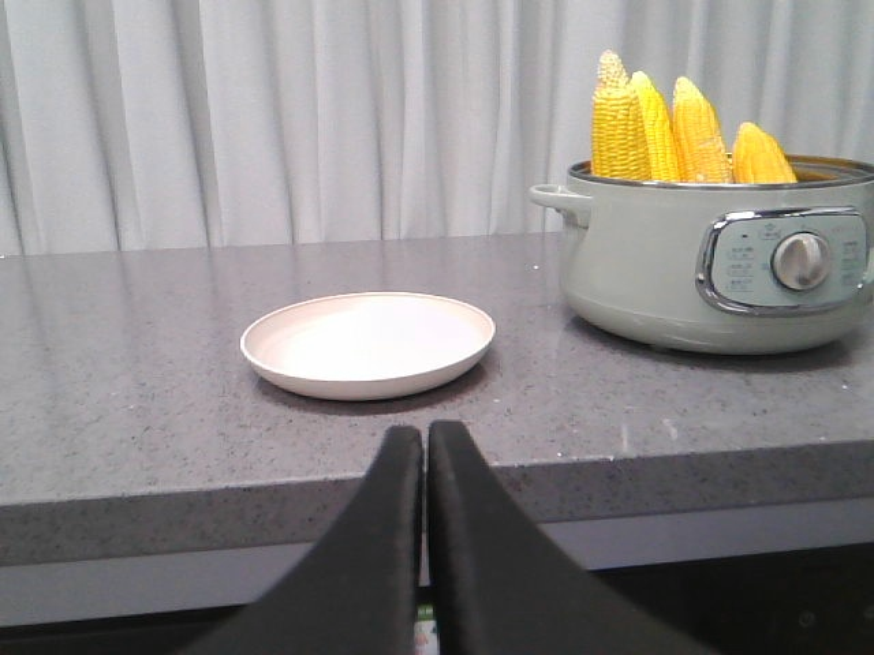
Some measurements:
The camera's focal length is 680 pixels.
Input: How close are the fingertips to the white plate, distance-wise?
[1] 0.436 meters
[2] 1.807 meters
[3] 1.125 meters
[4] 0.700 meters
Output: [1]
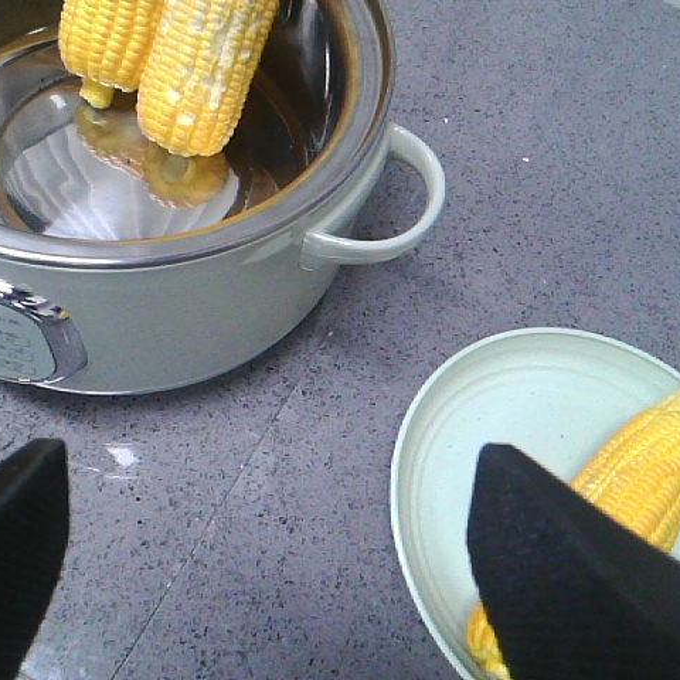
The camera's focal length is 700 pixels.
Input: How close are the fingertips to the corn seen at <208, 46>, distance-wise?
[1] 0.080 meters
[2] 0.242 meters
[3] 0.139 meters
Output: [2]
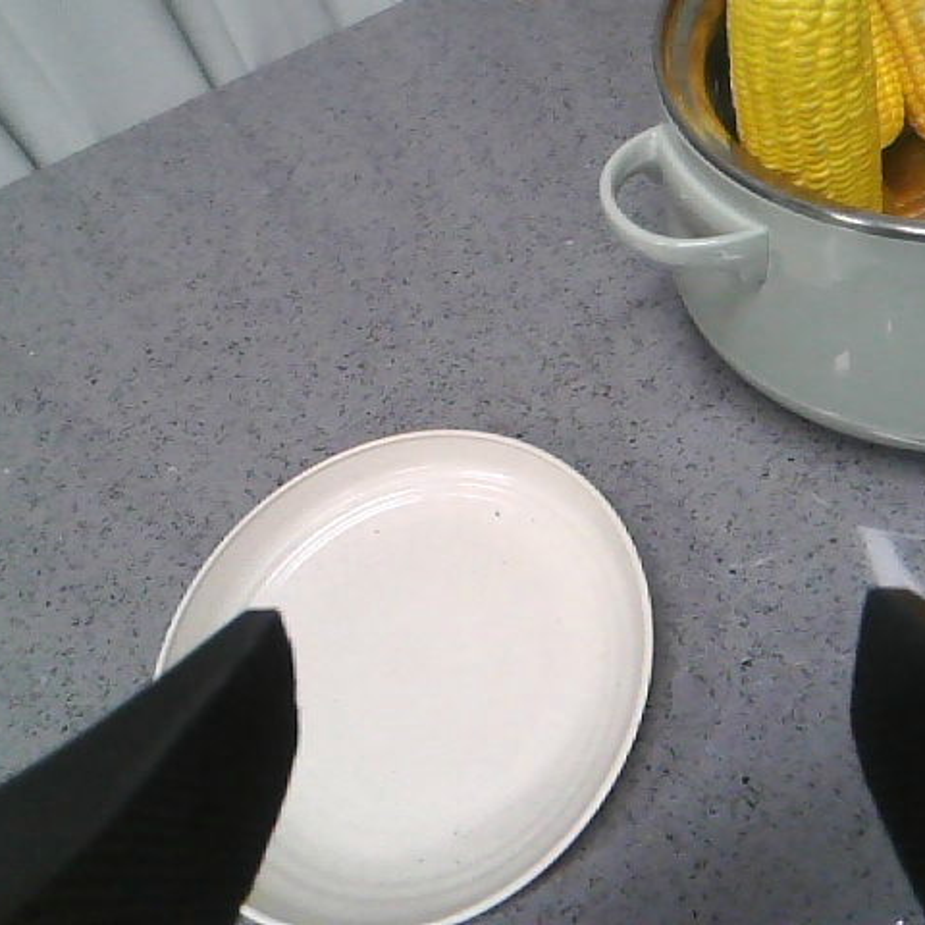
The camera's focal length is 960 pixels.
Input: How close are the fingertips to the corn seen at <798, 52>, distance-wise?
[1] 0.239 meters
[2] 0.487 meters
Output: [1]
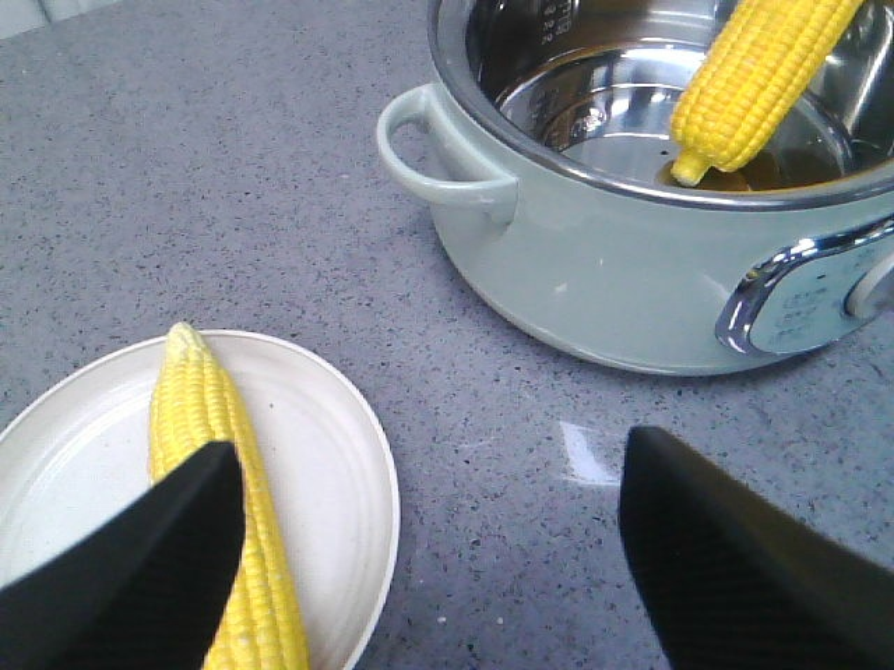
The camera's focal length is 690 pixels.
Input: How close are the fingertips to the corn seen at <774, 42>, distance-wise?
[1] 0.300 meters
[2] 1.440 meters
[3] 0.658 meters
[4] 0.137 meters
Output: [1]
